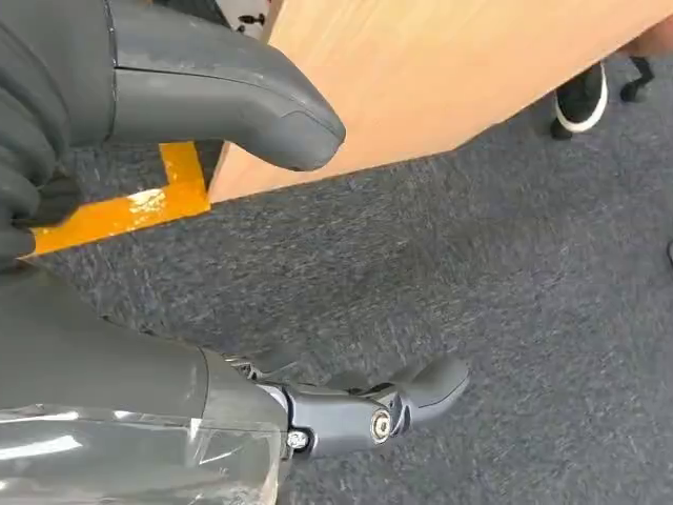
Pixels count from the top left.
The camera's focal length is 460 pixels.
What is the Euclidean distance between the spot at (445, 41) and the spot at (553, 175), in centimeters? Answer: distance from the spot at (445, 41) to the spot at (553, 175) is roughly 78.7 centimetres
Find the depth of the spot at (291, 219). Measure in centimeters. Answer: From the look of it, the spot at (291, 219) is 90.4 centimetres from the camera.
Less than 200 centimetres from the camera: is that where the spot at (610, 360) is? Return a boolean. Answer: true
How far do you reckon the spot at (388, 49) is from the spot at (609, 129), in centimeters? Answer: The 3D distance between the spot at (388, 49) and the spot at (609, 129) comes to 105.9 centimetres.
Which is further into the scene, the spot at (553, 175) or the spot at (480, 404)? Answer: In this photo, of the spot at (553, 175) and the spot at (480, 404), the more distant one is the spot at (553, 175).
